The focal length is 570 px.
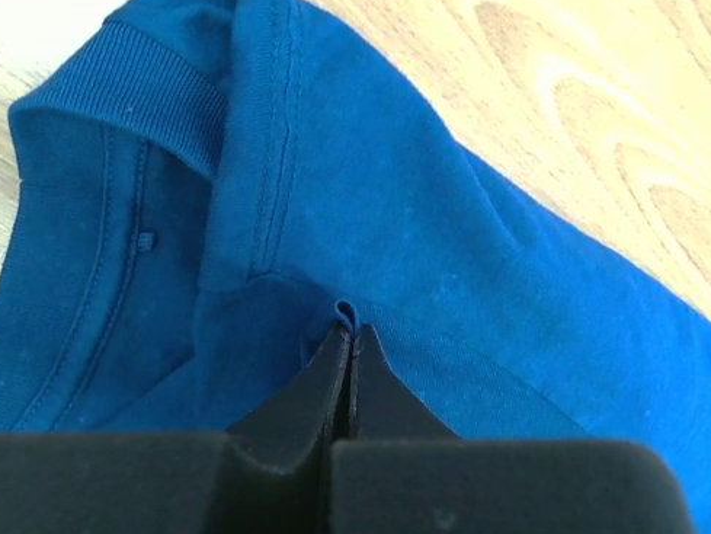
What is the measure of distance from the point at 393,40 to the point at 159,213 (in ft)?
0.255

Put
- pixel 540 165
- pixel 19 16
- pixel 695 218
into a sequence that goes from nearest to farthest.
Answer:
pixel 19 16 → pixel 540 165 → pixel 695 218

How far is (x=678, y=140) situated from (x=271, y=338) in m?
0.159

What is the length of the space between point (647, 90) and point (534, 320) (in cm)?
9.2

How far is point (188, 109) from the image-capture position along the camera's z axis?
0.127m

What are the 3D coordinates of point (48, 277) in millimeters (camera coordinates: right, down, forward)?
(-74, 2, 139)

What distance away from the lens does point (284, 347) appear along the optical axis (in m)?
0.154

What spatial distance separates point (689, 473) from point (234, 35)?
0.221 m

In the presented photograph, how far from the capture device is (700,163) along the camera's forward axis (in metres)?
0.204

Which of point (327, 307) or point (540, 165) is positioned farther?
point (540, 165)

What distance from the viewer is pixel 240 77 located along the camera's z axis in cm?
12.8

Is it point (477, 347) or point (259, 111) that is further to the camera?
point (477, 347)

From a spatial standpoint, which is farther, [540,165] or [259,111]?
[540,165]

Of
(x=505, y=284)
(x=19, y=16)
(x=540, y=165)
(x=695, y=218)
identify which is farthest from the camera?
(x=695, y=218)

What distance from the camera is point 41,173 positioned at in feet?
0.432

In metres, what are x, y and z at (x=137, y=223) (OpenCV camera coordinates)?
(-0.053, -0.011, 0.141)

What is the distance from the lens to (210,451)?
3.7 cm

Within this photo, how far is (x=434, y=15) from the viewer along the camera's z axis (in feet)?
0.516

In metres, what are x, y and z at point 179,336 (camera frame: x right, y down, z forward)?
(-0.046, 0.018, 0.151)

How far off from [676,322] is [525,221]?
7.9cm

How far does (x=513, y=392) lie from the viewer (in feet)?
0.568

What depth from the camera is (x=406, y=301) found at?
15.9cm

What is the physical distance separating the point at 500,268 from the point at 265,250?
0.065 metres
